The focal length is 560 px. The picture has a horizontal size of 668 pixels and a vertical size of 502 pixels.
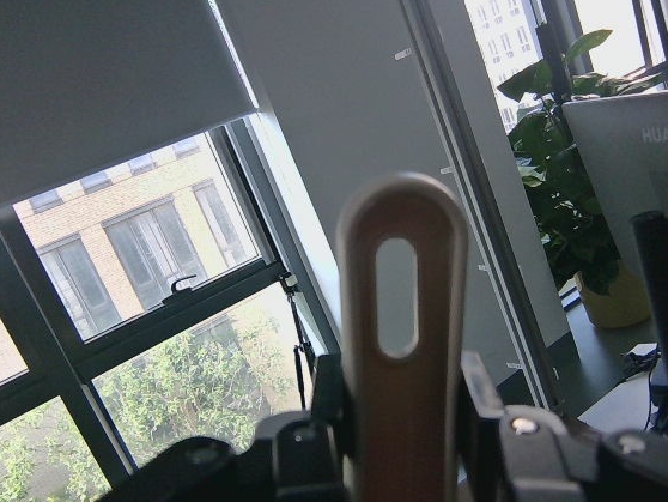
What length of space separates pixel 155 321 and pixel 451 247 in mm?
1961

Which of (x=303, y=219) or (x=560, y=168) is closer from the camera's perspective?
(x=303, y=219)

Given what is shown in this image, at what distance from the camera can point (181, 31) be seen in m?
1.687

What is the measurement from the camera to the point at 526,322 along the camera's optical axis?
737 millimetres

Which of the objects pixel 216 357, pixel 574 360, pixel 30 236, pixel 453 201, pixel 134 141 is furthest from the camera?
pixel 574 360

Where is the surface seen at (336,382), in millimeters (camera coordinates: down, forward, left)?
(32, 136, -1)

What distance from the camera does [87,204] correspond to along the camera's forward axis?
189.3 cm

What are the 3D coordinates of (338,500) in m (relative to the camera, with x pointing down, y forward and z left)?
(0.036, 0.081, -0.001)

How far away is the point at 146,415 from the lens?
1994mm

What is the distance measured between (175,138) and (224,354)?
81.7cm

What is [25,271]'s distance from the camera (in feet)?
5.873

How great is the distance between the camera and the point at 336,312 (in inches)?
81.90

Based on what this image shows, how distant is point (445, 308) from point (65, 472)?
2105 mm

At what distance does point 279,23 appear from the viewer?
5.706 feet

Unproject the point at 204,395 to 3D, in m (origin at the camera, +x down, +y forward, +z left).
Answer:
(0.527, 2.069, 0.471)

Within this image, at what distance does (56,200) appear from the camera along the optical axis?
1857mm

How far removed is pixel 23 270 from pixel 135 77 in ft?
2.301

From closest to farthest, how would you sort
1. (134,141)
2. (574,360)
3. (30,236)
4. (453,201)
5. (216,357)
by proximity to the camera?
(453,201), (134,141), (30,236), (216,357), (574,360)

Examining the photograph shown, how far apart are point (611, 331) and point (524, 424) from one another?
2519mm

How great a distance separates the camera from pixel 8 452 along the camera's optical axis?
1.821 meters

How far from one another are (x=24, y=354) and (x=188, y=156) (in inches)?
32.52

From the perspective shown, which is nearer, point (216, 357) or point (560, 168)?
point (216, 357)
